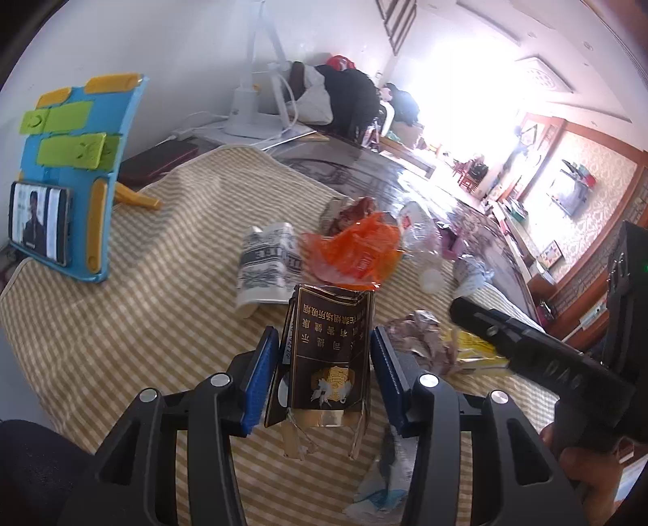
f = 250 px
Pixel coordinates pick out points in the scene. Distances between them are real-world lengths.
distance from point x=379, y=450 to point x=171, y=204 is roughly 32.9cm
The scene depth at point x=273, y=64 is 40.7cm.
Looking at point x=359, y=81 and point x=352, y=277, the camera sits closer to point x=352, y=277.
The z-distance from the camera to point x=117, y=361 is 12.9cm.
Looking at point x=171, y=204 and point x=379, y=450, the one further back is point x=171, y=204.
